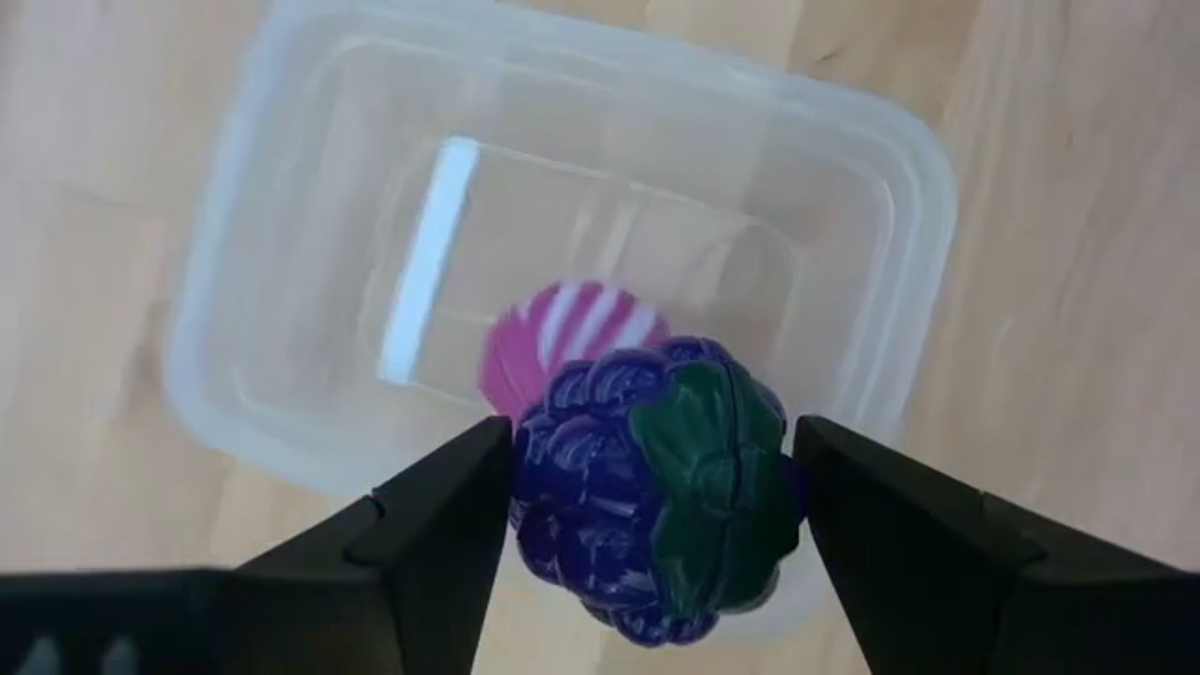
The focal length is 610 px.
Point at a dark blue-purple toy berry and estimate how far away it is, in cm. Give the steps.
Pixel: (647, 488)
Edges: (514, 527), (794, 465)
Size in the image = √((794 − 514)² + (527 − 465)²) = 287 px
True size ≈ 4.6 cm
Depth = focal length × true size ÷ size in the image = 610 × 4.6 ÷ 287 = 9.8 cm
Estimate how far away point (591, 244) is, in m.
0.190
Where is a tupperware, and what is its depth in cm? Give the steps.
Pixel: (282, 207)
Edges: (203, 200), (919, 359)
Size in the image = √((919 − 203)² + (359 − 200)²) = 733 px
True size ≈ 23.9 cm
Depth = focal length × true size ÷ size in the image = 610 × 23.9 ÷ 733 = 19.9 cm
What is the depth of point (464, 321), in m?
0.195
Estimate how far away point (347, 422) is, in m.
0.201
